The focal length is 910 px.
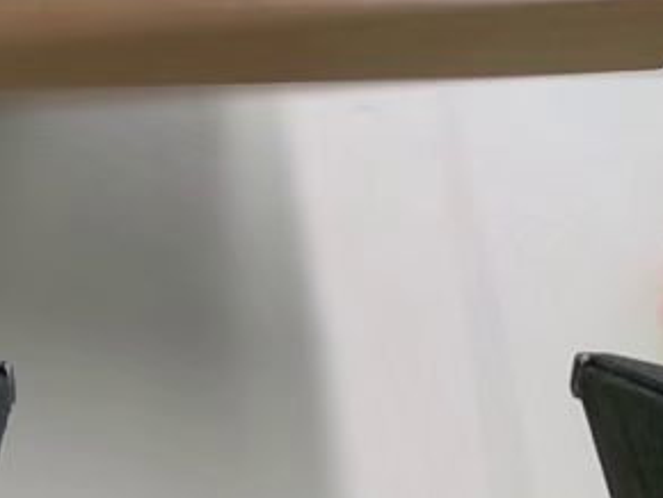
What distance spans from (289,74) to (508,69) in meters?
0.04

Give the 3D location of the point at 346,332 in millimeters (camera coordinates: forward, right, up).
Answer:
(277, 4, -26)

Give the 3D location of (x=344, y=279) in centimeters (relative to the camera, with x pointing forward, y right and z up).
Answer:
(28.9, 0.3, -1.0)

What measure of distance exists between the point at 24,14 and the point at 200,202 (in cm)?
14.2

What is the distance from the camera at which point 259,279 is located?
0.27 m

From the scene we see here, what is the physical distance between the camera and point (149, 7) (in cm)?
13.0

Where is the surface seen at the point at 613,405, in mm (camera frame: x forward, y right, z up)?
(99, 29, -17)

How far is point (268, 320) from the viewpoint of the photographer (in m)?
0.26

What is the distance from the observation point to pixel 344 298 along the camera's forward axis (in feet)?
0.93

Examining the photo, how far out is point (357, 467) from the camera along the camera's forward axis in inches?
9.89

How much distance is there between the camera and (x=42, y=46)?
131 mm

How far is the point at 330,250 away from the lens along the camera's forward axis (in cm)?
29.2

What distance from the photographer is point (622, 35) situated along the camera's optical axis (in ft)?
0.50

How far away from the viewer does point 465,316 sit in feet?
1.04
